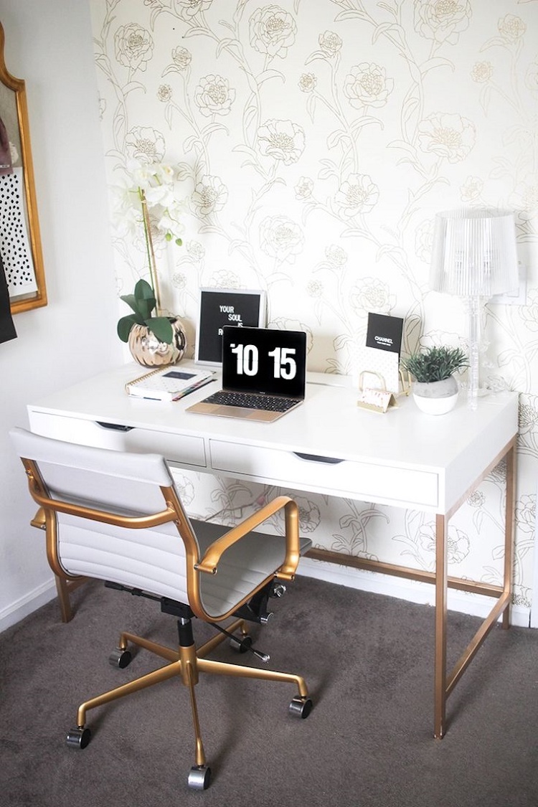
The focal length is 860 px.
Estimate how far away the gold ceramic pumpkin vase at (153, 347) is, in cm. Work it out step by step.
Edges: (127, 342), (187, 342)
Real span ~ 19.4 cm
Span in pixels = 187 - 127 = 60 px
Depth = focal length * real span / span in pixels = 860 * 19.4 / 60 = 278.1 cm
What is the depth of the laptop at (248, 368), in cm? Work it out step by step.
Edges: (194, 404), (300, 404)
Real span ~ 31.0 cm
Span in pixels = 300 - 194 = 106 px
Depth = focal length * real span / span in pixels = 860 * 31.0 / 106 = 251.5 cm
